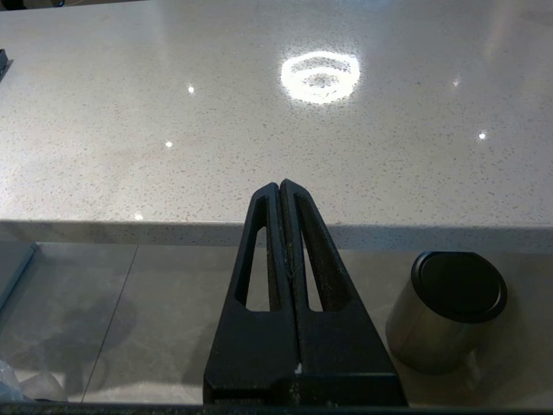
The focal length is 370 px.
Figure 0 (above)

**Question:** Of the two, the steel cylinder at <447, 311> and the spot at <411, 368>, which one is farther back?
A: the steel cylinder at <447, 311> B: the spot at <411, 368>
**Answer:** B

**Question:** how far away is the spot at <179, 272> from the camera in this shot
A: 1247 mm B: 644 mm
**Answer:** A

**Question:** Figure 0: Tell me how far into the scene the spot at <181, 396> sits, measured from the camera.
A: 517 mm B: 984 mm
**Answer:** B

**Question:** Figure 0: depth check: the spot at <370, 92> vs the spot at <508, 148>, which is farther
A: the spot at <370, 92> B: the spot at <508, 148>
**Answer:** A

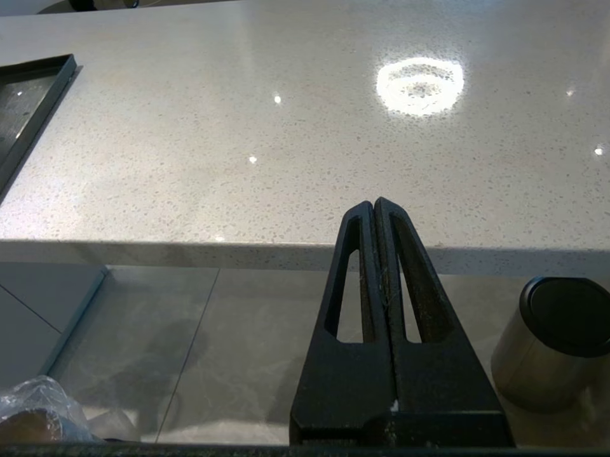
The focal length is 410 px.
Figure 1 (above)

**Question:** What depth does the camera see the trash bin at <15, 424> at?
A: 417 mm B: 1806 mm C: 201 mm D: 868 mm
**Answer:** D

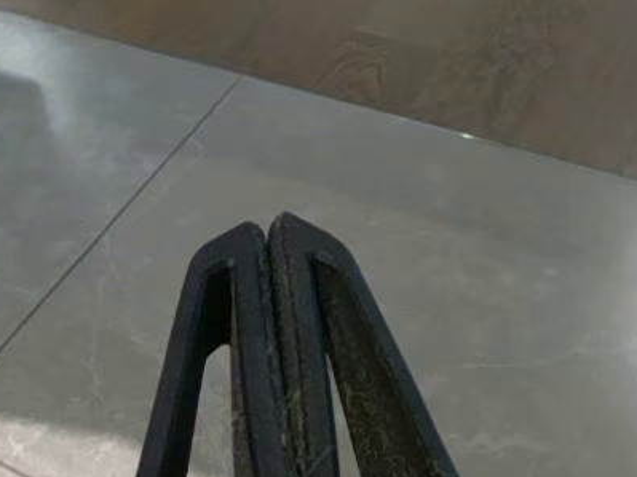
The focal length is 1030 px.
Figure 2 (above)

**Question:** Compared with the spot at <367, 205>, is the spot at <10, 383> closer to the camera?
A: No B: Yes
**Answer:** B

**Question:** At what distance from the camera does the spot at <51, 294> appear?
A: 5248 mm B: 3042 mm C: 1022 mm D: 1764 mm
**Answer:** C

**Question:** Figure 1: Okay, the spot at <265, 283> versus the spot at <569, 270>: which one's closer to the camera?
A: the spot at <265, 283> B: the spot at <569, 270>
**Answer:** B

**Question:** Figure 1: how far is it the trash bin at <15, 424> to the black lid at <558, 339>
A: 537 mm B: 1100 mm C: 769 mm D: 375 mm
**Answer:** B

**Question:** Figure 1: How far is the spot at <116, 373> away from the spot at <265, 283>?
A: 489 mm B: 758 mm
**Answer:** A

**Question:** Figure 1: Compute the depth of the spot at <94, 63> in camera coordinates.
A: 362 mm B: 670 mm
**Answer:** B

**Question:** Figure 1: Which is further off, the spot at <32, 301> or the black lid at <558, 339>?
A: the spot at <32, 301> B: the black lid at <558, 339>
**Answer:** A

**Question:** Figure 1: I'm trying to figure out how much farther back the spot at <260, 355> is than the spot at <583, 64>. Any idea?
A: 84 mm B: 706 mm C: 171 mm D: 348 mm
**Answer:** B

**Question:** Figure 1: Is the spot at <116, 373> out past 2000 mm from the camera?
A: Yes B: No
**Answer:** B

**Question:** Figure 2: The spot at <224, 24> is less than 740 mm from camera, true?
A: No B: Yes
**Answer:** A

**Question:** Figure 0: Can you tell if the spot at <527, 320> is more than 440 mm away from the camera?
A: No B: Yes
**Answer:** B

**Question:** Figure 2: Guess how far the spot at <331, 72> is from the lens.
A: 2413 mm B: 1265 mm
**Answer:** B

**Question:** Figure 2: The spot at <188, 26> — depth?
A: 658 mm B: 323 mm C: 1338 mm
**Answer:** C

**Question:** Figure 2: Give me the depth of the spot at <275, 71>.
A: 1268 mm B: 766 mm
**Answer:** A

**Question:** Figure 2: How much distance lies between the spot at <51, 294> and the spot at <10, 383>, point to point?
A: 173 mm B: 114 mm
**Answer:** B

